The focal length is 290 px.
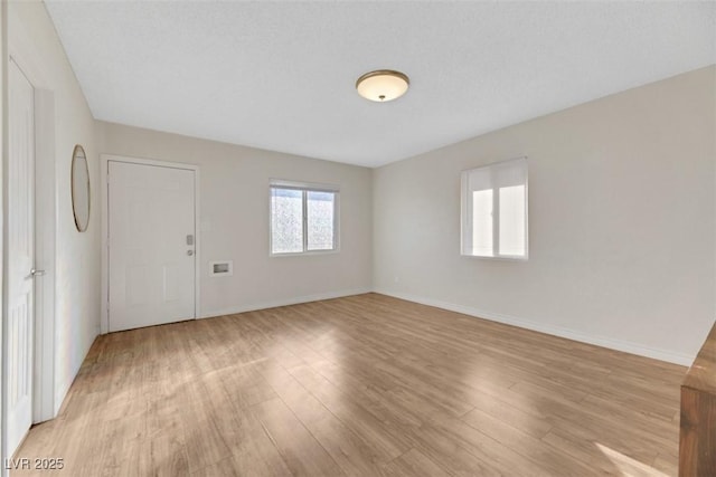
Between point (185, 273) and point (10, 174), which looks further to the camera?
point (185, 273)

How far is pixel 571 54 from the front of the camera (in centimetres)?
217

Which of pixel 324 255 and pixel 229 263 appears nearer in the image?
pixel 229 263

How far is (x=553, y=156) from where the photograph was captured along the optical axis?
3.27 m

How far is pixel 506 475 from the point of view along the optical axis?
4.52 ft

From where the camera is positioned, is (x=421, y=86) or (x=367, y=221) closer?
(x=421, y=86)

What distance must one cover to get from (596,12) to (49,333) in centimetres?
399

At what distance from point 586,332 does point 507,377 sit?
140cm

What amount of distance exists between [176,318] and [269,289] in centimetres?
129

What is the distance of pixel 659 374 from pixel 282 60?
13.0ft

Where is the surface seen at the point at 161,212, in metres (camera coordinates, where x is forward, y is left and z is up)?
(3.72, 2.56, 0.34)

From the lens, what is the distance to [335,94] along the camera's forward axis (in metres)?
2.77

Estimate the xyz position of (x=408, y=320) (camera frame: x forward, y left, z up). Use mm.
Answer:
(3914, -699, -1121)

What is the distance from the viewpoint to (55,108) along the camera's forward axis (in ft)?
6.11

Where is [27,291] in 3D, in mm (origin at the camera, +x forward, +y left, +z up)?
(1663, 1928, -307)

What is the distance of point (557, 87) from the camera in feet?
8.79

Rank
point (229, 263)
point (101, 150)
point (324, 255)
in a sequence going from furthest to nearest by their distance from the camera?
point (324, 255) → point (229, 263) → point (101, 150)

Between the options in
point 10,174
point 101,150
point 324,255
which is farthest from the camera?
point 324,255

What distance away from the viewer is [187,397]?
2076 mm

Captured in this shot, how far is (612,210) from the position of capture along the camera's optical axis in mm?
2854

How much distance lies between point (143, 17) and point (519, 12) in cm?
235

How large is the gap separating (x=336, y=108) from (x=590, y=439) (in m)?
3.33

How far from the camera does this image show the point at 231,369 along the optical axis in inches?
98.4
